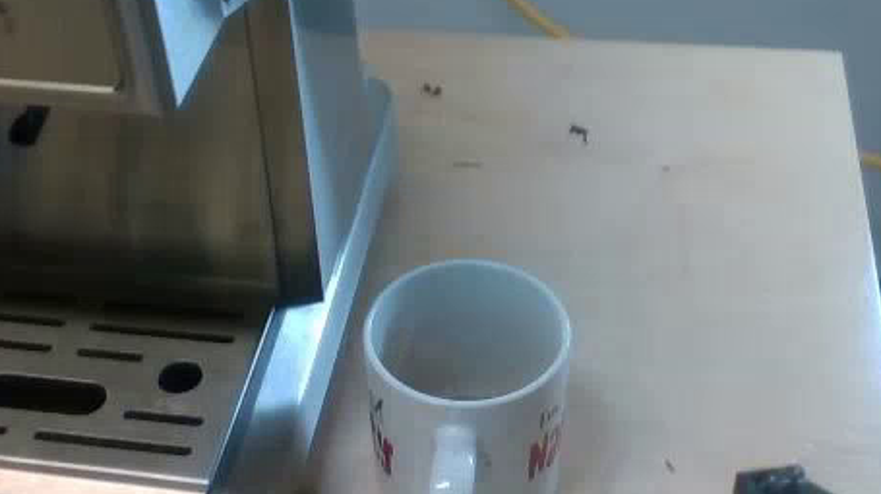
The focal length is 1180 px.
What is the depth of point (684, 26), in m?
1.491
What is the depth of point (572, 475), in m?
0.528
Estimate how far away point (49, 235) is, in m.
0.546
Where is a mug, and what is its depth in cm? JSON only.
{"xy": [465, 336], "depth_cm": 50.7}
